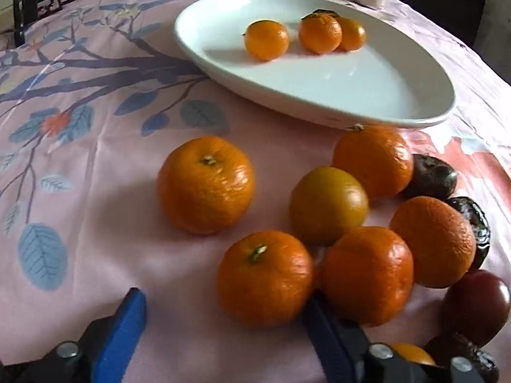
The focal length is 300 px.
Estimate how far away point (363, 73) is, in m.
0.225
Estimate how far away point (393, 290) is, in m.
0.088
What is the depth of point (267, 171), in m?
0.161
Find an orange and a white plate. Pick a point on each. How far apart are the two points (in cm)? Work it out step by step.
Orange: at (207, 176), depth ≈ 12.0 cm
White plate: at (391, 82), depth ≈ 22.1 cm
Gap in the image plane ≈ 19.3 cm
Depth gap = 22.1 - 12.0 = 10.1 cm
Distance = sqrt(gap in the image plane^2 + depth gap^2) = sqrt(19.3^2 + 10.1^2) = 21.8 cm
